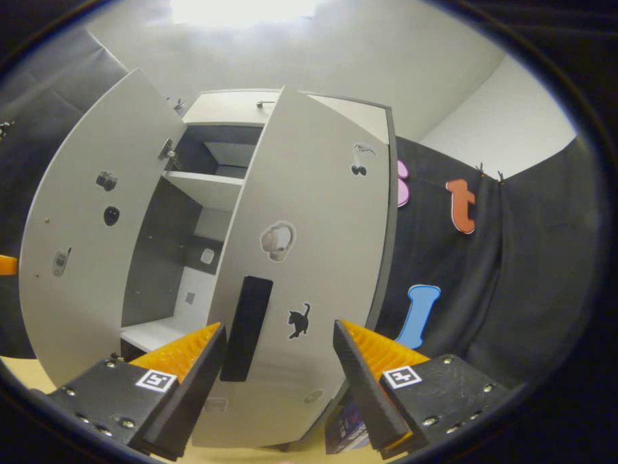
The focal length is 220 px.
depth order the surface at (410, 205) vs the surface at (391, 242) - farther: The surface at (410, 205).
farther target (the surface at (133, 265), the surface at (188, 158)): The surface at (188, 158).
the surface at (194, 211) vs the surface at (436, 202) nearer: The surface at (194, 211).
